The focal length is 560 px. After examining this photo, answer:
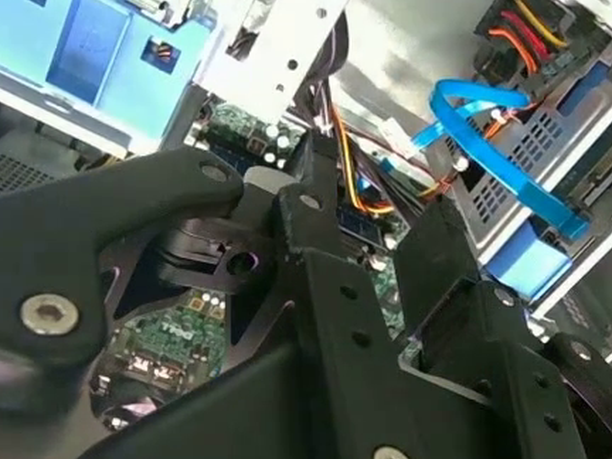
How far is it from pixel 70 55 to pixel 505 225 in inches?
7.51

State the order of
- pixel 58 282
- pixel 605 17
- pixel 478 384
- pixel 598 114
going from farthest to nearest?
pixel 598 114 → pixel 605 17 → pixel 478 384 → pixel 58 282

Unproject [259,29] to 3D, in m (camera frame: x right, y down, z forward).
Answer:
(-0.016, -0.068, 0.191)

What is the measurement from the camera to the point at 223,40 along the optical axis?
0.19 meters

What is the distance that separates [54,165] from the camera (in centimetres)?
36.6

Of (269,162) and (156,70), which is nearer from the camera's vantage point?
(156,70)

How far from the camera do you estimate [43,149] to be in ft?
1.23

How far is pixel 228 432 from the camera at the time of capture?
0.07 meters

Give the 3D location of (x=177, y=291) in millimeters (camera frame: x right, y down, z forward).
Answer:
(-25, 12, 112)

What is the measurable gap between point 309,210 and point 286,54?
0.10 metres

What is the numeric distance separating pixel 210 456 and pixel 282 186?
7.1cm

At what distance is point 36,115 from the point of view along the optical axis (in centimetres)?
20.4

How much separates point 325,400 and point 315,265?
2.8 cm

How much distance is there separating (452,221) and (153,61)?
0.374ft

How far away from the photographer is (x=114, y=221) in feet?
0.29

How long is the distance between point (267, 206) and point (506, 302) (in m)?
0.06

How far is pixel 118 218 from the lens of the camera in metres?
0.09

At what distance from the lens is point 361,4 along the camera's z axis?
0.34 metres

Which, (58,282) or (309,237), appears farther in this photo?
(309,237)

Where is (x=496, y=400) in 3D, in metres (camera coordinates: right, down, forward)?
(0.032, 0.028, 0.091)

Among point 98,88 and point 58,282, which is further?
point 98,88

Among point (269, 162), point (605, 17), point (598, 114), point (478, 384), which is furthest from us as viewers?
point (269, 162)

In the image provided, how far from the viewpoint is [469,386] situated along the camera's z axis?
0.10 metres
